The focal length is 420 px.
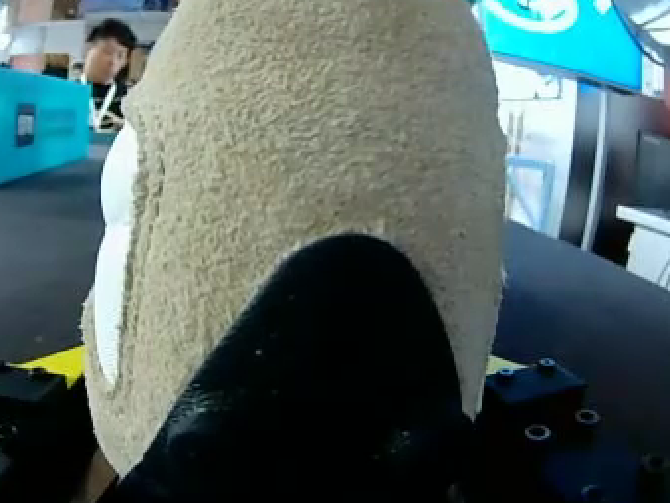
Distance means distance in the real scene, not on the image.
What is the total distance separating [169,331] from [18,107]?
51.4cm

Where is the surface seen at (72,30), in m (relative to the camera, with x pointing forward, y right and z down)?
(4.464, -3.679, -3.050)

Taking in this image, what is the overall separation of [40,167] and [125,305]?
1.853ft

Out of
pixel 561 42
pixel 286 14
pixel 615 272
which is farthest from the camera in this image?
pixel 561 42

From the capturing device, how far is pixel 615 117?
166.3cm

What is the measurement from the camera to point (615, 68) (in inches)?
55.97

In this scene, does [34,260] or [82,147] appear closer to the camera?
[34,260]

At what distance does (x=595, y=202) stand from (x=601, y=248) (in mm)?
289

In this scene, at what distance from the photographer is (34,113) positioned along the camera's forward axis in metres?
0.425

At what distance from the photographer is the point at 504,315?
0.232m

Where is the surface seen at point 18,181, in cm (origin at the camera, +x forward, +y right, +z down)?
(40.5, -38.7, -7.4)

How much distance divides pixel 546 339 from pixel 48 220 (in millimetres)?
366

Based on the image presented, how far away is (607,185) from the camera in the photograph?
1762 millimetres

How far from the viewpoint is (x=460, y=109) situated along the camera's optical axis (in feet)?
0.199

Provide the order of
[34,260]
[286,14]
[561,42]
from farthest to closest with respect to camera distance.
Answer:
[561,42], [34,260], [286,14]

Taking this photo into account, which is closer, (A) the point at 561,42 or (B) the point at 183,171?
(B) the point at 183,171

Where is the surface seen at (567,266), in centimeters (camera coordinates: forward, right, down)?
(33.7, 21.0, 2.1)

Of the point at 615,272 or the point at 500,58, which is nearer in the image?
the point at 615,272

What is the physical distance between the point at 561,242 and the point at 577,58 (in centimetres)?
146.8

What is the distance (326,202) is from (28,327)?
0.536 feet

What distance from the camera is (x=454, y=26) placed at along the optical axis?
2.37 inches

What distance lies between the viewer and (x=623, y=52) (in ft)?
4.585

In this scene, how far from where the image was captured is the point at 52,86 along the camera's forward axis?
1.514 feet
